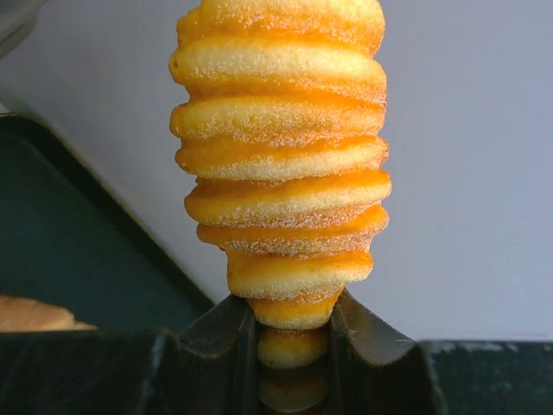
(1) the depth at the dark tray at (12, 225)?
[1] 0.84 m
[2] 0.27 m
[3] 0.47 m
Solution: 2
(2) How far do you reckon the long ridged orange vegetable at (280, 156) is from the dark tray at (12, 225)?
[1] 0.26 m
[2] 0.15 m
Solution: 1
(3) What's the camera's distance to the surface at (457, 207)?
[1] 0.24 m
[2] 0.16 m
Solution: 1
